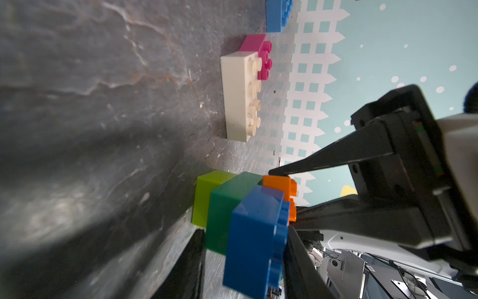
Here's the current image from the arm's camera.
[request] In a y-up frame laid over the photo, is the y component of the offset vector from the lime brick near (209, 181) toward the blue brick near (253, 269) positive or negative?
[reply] Negative.
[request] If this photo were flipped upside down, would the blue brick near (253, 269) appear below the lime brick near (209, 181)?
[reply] No.
